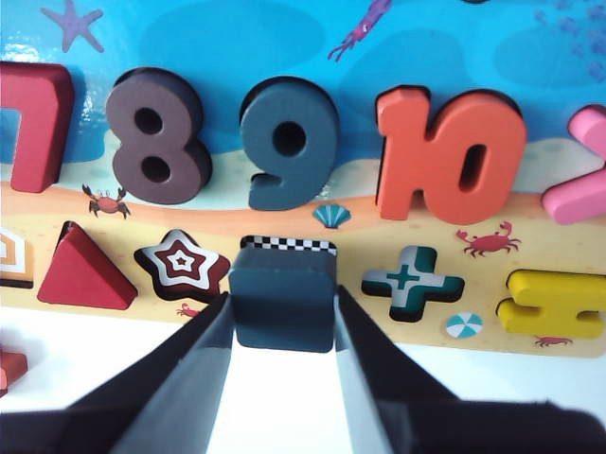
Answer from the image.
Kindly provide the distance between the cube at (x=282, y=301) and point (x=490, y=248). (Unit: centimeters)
about 7.1 centimeters
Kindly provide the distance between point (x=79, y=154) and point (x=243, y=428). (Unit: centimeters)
about 13.3 centimeters
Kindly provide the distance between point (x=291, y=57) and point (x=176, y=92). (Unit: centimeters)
about 3.2 centimeters
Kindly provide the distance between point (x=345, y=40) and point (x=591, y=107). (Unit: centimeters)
about 6.8 centimeters
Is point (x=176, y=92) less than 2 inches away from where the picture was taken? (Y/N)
N
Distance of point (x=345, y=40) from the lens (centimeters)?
about 11.2 centimeters
